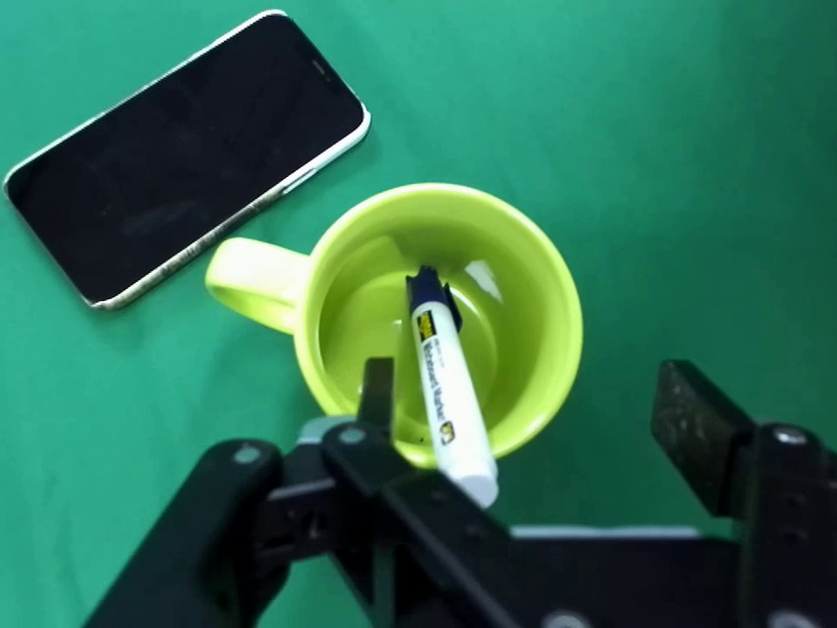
Question: How long is the black phone seen at column 189, row 157 from one end to the other?
Answer: 14.6 centimetres

Question: Tell me the width of the black phone seen at column 189, row 157 in the real world.
Answer: 7.5 centimetres

Question: How far is the marker seen at column 454, row 392 from where the picture was taken?
Answer: 18.6 centimetres

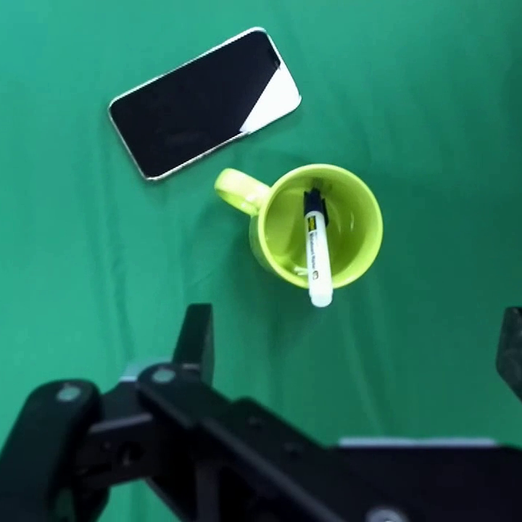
Question: How far is the black phone seen at column 192, row 101 from where the picture was taken?
Answer: 43.5 centimetres

